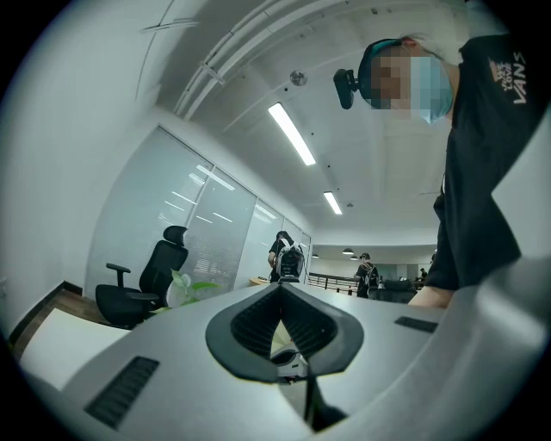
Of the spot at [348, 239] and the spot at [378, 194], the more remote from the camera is the spot at [348, 239].
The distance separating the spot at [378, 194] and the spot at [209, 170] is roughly 4.62 m.
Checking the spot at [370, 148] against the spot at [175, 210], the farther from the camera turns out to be the spot at [370, 148].
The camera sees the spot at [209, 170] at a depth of 1.93 m.
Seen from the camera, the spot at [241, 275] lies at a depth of 2.28 m.
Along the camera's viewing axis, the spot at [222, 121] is 2.08 m out.
